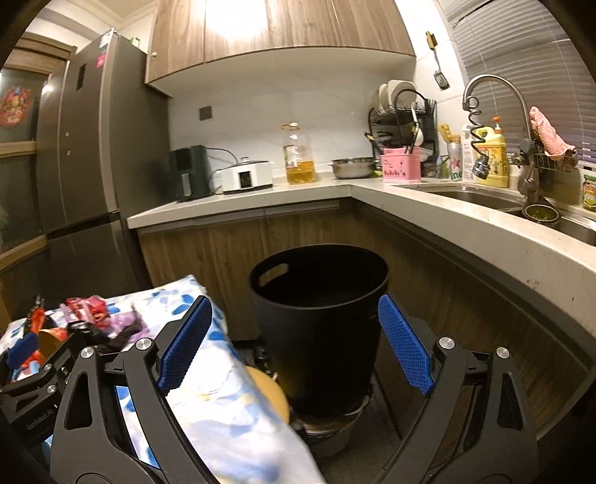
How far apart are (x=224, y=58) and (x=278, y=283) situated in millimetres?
1129

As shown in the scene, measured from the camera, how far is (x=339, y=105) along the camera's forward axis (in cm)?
126.8

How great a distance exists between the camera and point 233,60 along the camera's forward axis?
35.10 inches

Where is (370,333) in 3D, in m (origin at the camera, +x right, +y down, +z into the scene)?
(0.109, 0.139, 0.294)

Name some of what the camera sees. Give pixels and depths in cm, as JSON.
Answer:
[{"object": "bin", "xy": [320, 320], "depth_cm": 25.3}]

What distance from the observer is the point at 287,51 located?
2.893ft

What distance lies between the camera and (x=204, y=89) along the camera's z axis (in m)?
1.184

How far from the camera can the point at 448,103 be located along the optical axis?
2.511ft

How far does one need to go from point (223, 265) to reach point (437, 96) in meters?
1.339

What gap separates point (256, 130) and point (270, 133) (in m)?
0.095

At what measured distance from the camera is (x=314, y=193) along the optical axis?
0.845 meters

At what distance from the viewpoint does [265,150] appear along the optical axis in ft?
4.339

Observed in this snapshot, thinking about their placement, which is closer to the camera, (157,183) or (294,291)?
(294,291)

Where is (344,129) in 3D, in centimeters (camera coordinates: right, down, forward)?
(31.5, -68.7, 131.4)

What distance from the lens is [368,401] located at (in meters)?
0.377

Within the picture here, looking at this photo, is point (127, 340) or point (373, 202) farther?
point (373, 202)

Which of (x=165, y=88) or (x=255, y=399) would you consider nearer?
(x=255, y=399)

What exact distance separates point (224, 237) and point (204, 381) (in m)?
0.704
